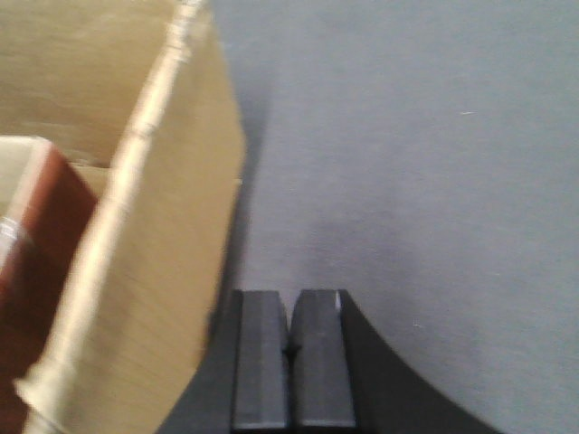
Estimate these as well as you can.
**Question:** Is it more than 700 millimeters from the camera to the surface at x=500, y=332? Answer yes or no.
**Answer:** no

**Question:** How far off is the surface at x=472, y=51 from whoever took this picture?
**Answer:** Close to 50.2 centimeters.

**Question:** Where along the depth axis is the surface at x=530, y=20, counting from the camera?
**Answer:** 52.6 centimeters or so.

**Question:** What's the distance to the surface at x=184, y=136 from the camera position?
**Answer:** Roughly 23.4 centimeters from the viewpoint.

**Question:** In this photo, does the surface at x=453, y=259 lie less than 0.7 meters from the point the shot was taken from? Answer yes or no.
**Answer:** yes

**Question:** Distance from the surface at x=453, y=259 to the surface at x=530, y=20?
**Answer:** They're about 33.6 centimeters apart.

